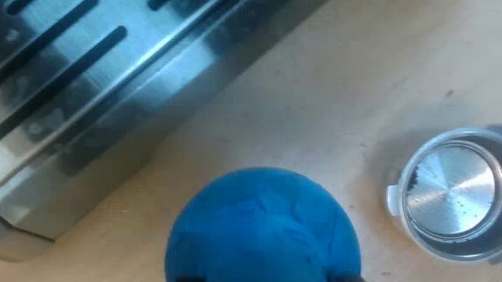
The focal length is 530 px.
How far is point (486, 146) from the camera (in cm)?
24.4
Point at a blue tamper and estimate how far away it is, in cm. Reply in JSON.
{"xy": [263, 240], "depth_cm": 10.7}
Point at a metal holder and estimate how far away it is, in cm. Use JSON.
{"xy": [457, 194], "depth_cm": 25.2}
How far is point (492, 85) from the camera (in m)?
0.275
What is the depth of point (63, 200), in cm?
21.4
